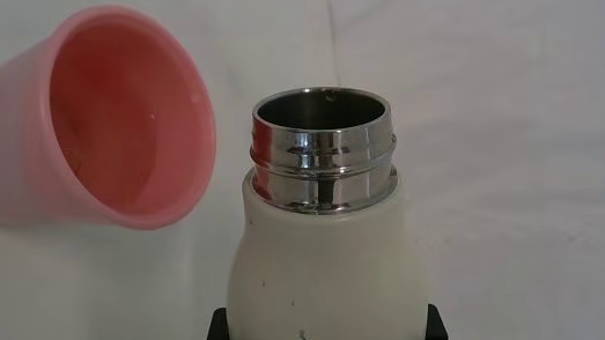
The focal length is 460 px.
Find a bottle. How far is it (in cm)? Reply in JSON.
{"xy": [329, 300], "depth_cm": 13.0}
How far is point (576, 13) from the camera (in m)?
0.426
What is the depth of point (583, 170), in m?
0.423
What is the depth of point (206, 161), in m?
0.171
